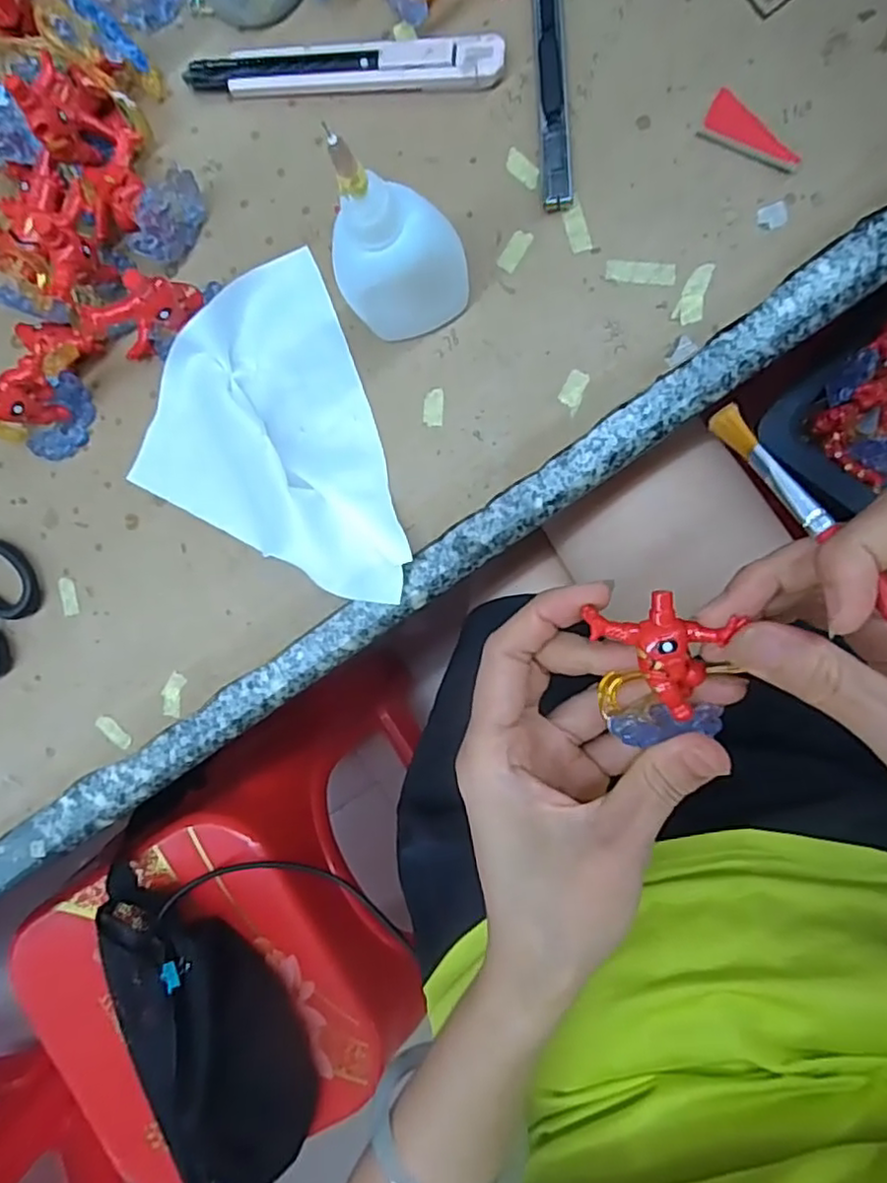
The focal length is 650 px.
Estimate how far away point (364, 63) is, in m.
0.25
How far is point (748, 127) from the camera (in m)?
0.23
